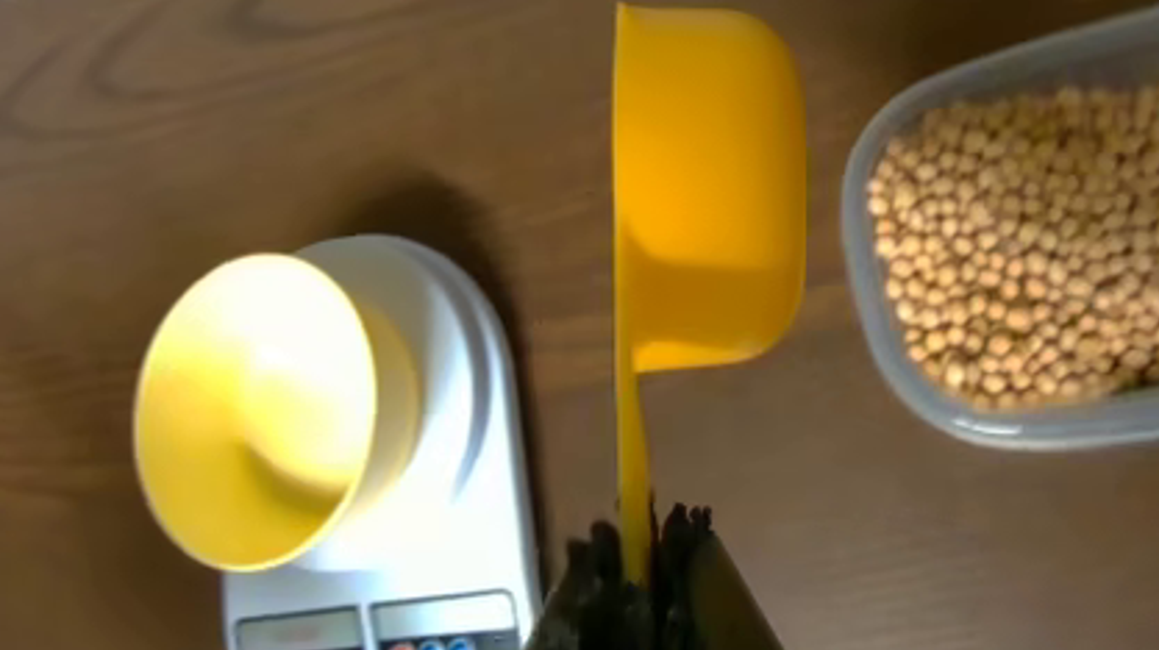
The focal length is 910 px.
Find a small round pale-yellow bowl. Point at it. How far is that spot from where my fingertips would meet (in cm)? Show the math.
Where the fingertips would meet: pixel (617, 617), depth ≈ 9.5 cm
Small round pale-yellow bowl: pixel (268, 409), depth ≈ 38.4 cm
Ahead = object depth − fingertip depth = 38.4 − 9.5 = 28.9 cm
Right of the fingertips ≈ -14.9 cm
Down from the fingertips ≈ 1.8 cm
Straight-line distance = √(ahead² + right² + down²) = √(28.9² + (-14.9)² + 1.8²) = 32.6 cm
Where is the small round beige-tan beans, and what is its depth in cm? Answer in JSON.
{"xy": [1129, 234], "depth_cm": 27.6}
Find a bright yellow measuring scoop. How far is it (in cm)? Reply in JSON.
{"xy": [707, 181], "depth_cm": 10.8}
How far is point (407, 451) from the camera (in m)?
0.352
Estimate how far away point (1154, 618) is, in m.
0.294
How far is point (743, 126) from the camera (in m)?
0.111
